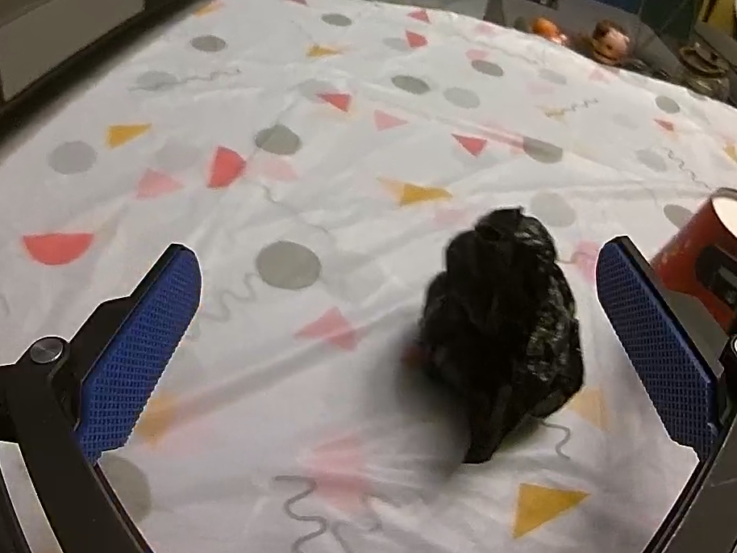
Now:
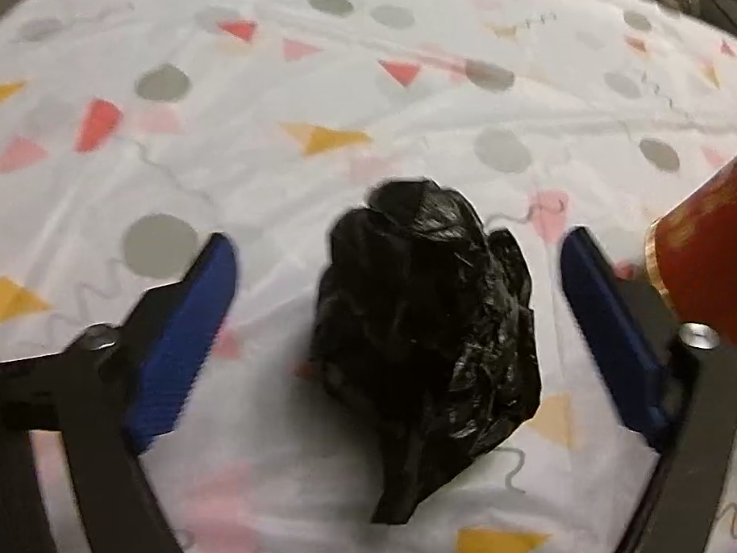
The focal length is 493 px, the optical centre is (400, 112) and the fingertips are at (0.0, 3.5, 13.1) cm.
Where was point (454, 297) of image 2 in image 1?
[533, 288]
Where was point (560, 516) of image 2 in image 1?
[597, 480]
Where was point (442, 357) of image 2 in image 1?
[522, 333]
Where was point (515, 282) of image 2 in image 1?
[566, 298]
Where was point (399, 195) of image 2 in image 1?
[502, 217]
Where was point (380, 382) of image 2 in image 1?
[478, 354]
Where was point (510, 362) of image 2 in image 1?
[563, 349]
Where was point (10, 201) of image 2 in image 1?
[151, 221]
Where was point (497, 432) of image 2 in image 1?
[553, 401]
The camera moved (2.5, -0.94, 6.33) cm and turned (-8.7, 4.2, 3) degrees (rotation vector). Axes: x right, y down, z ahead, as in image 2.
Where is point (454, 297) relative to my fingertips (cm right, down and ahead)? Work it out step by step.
Same point in image 1: (533, 288)
Lens distortion: significant, but it mostly cancels in the depth
Corrected for the turn = (533, 288) rotated by (8.7, -4.2, -3) degrees = (497, 199)
Shift in y = 199 - 297 = -98 px
Pixels from centre = 199 - 112 = 87 px
Depth = (focal length * move down - pixels from centre * move ahead) / shift = (493 * (-0.94) - 87 * 6.33) / (-98) = (-463.42 - 550.71) / (-98) = -1014.13 / (-98) = 10.3 cm
Right of the camera: about 1.2 cm
Down from the camera: about 4.1 cm
Offset = (right, down, depth) - fingertips = (1.2, 4.1, 10.3) - (0.0, 3.5, 13.1) = (1.2, 0.6, -2.8) cm
Between the fingers? maybe
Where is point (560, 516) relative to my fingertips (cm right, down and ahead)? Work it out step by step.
Same point in image 1: (597, 480)
Lens distortion: too large to triangulate
Depth: about 11.7 cm
Right of the camera: about 5.4 cm
Down from the camera: about 13.6 cm
Offset = (right, down, depth) - fingertips = (5.4, 13.6, 11.7) - (0.0, 3.5, 13.1) = (5.4, 10.1, -1.4) cm
Between the fingers? no
